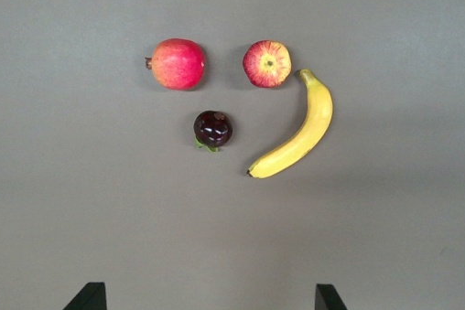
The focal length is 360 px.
object width the red-and-yellow apple near <267, 58> (mm): 68
the banana depth (mm): 562
the uniformly red round fruit near <178, 61>_width (mm): 77
the red-and-yellow apple near <267, 58> depth estimate (mm): 505
the uniformly red round fruit near <178, 61> observed depth (mm): 505
